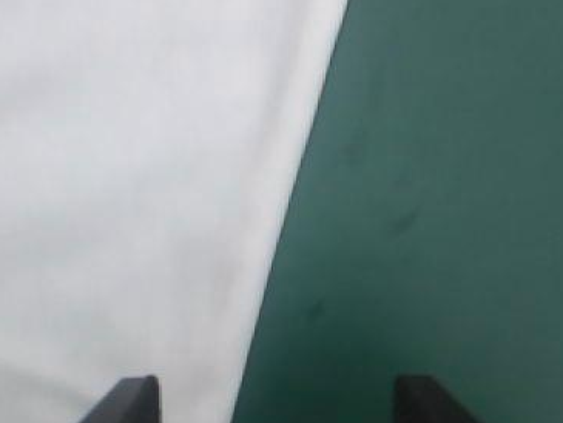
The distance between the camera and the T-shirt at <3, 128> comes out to 219 millimetres.
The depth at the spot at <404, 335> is 207 millimetres.
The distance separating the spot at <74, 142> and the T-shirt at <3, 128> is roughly 21 millimetres.
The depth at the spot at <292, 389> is 207 millimetres.
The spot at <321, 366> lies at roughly 207 millimetres from the camera.
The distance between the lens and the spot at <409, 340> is 207 millimetres.
